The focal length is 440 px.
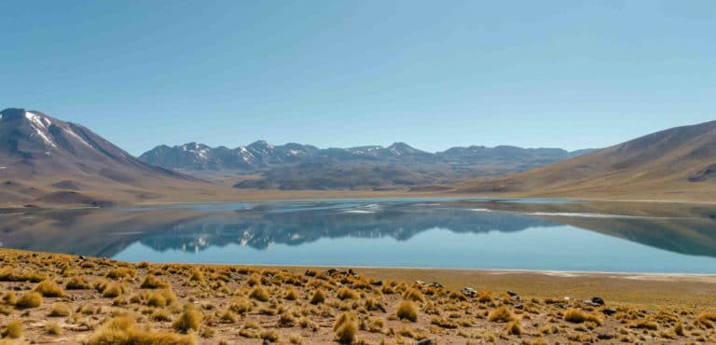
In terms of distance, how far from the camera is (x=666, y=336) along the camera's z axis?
13117 millimetres

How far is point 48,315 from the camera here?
380 inches

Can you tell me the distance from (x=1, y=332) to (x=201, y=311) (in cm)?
425

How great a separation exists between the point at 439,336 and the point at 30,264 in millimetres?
17470

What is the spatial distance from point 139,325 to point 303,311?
15.7ft

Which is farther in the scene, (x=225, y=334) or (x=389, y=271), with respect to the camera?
(x=389, y=271)

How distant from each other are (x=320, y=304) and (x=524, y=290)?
16544 mm

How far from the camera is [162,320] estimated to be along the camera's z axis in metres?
10.2

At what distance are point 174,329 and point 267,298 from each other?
5.05 metres

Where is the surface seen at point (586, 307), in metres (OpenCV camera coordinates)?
(9.14, 5.38, 17.39)

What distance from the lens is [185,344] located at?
24.0 feet

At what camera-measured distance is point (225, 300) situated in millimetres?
13664

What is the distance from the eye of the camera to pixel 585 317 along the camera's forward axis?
14469 mm

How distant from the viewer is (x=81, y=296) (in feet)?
40.9

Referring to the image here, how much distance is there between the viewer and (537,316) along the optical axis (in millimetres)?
15352

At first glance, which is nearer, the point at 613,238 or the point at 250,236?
the point at 613,238

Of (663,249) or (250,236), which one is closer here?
(663,249)

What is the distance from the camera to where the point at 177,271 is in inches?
766

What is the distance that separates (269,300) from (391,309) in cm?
404

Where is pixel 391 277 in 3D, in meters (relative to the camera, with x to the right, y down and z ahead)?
(2.41, 7.64, 31.72)

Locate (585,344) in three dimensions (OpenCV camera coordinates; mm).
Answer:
(5986, 4535, 11484)

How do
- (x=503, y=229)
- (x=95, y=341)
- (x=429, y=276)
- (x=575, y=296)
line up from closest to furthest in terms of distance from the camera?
(x=95, y=341)
(x=575, y=296)
(x=429, y=276)
(x=503, y=229)

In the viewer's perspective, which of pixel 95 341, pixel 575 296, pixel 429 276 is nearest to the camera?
pixel 95 341
